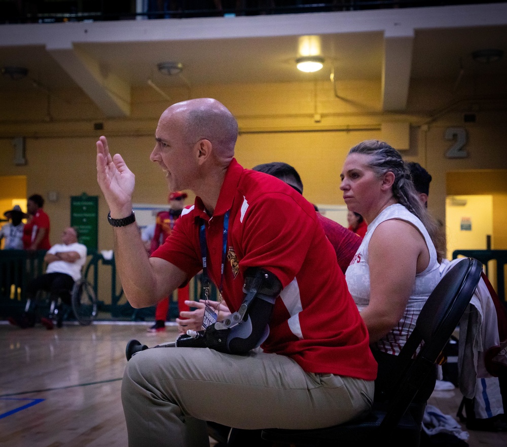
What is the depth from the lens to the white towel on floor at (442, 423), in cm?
304.7
